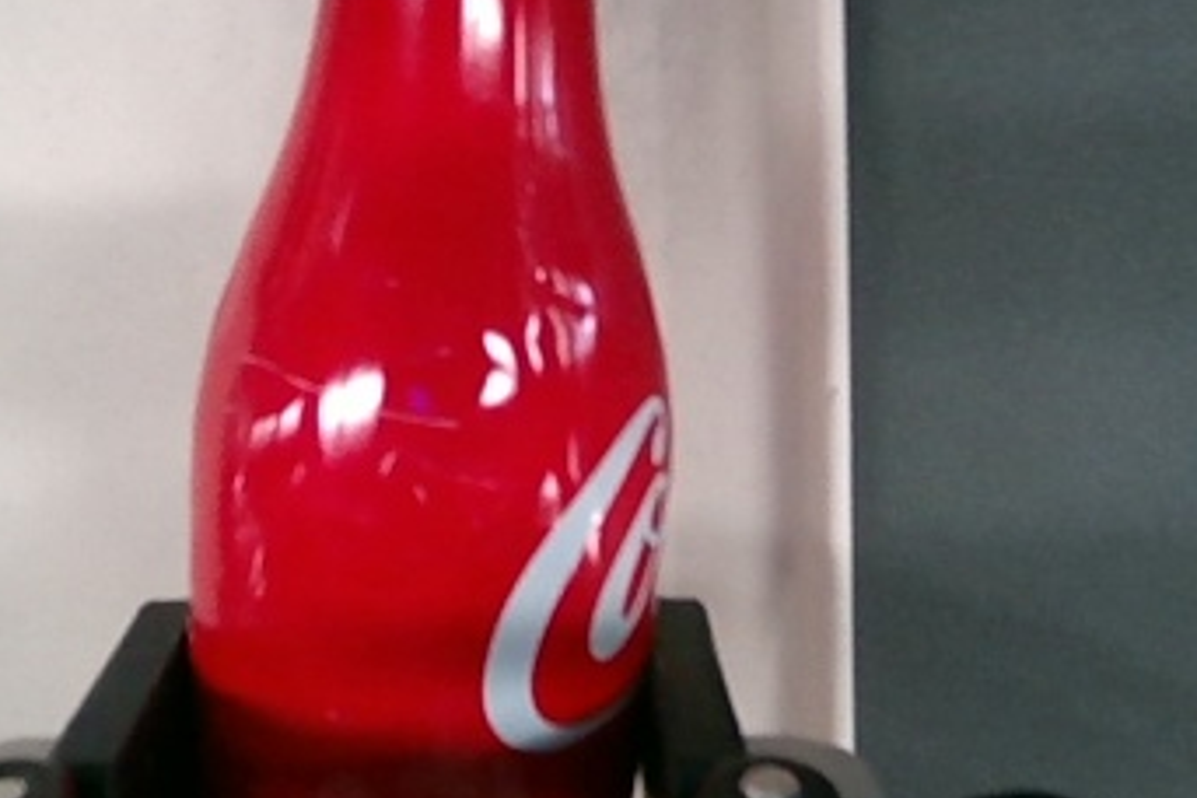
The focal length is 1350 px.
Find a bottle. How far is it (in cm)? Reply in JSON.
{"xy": [428, 446], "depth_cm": 12.0}
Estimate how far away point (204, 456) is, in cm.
13.2
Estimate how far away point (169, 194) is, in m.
0.21
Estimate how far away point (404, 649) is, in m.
0.12
